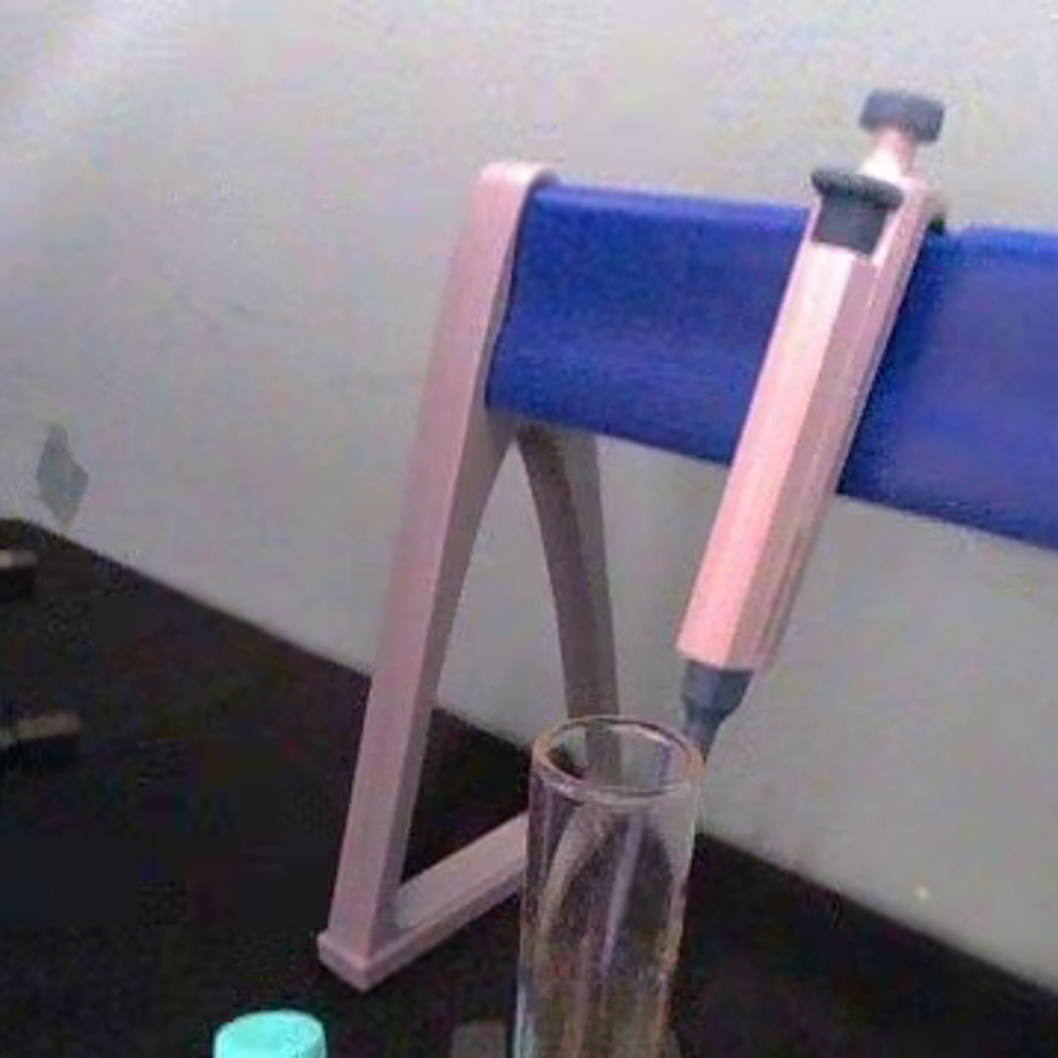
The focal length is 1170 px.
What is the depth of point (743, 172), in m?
0.41
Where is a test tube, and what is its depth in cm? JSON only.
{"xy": [592, 896], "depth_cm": 11.3}
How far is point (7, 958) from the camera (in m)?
0.42
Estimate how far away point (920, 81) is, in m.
0.37
